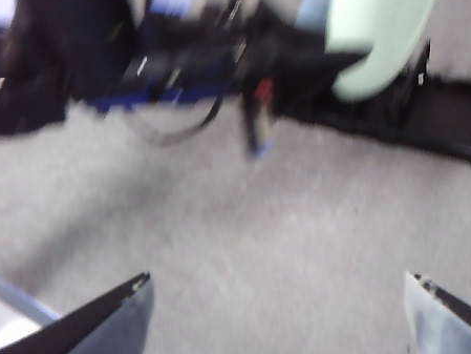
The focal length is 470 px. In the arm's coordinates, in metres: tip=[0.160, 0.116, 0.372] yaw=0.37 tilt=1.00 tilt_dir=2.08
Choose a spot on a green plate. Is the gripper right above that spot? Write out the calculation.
Green plate: pixel (386, 7)
Going straight down, the gripper lands: below the picture
Offset right in the picture ≈ 0.053 m
Offset up in the picture ≈ 0.275 m
Picture right, in the arm's axes = (cos(yaw), sin(yaw)) = (cos(0.37), sin(0.37)) = (0.932, 0.362)
Picture up, in the arm's axes = (-sin(yaw), cos(yaw)) = (-0.362, 0.932)
Move = offset right · picture right + offset up · picture up = 0.053 · (0.932, 0.362) + 0.275 · (-0.362, 0.932) = (-0.050, 0.275) m
New position = tip + move = (0.160, 0.116) + (-0.050, 0.275) = (0.110, 0.391) m
Distance to move = √((-0.050)² + 0.275²) = 0.280 m
Lined up (within 0.02 m)? 0.280 ≥ 0.02, so no
